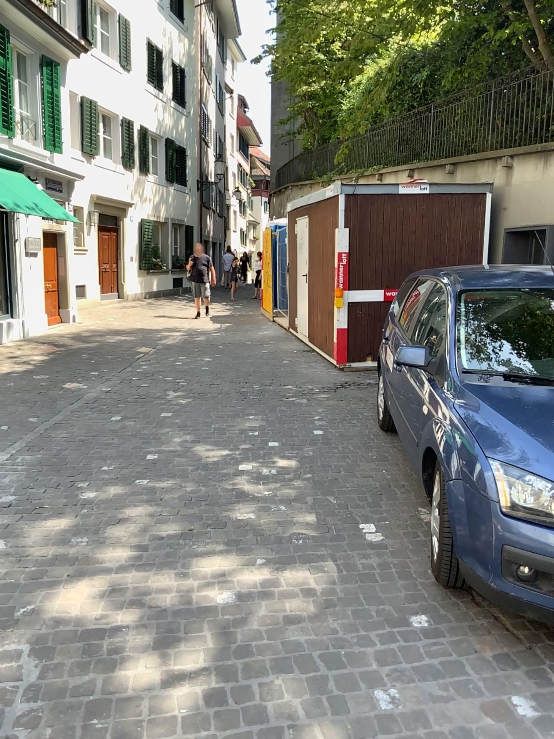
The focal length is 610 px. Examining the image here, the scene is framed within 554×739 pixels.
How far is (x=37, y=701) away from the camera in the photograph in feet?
7.10

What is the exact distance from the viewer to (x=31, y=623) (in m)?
2.62

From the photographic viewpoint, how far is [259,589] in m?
2.87

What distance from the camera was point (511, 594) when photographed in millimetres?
2350

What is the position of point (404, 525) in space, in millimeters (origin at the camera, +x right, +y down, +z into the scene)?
(728, 915, 3557)

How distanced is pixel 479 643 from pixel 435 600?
32cm

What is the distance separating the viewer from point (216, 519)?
366 cm

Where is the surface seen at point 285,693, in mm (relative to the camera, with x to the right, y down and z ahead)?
(27, 1166, 2201)

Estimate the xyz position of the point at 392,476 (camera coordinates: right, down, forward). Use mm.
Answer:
(810, 772, 4355)

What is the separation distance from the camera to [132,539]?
11.1 ft

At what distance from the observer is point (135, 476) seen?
441 cm

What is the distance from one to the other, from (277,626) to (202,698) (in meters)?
0.49

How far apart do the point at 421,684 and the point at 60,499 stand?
2620 millimetres

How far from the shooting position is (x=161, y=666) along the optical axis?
7.65 ft

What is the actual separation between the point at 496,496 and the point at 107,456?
333 centimetres

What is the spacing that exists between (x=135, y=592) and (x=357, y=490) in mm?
1734

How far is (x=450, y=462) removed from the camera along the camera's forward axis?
255 cm
